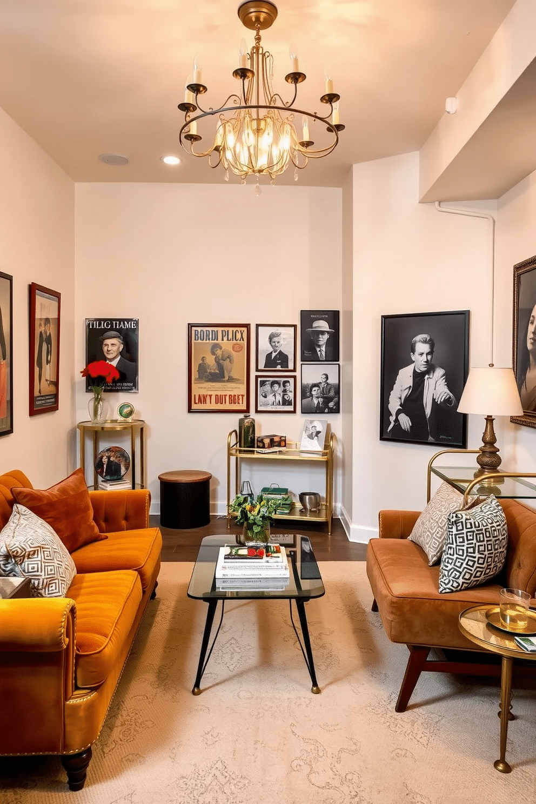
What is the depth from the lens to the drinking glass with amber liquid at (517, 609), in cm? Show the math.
Edges: (514, 588), (514, 630)
Physical size parallel to the image plane: about 15.7 cm
Size in the image = 630 - 588 = 42 px
Focal length: about 560 px
Depth = focal length * physical size / size in the image = 560 * 15.7 / 42 = 209.3 cm
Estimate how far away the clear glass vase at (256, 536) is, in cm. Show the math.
Edges: (242, 533), (269, 533)
Physical size parallel to the image plane: about 14.7 cm
Size in the image = 269 - 242 = 27 px
Depth = focal length * physical size / size in the image = 560 * 14.7 / 27 = 304.9 cm
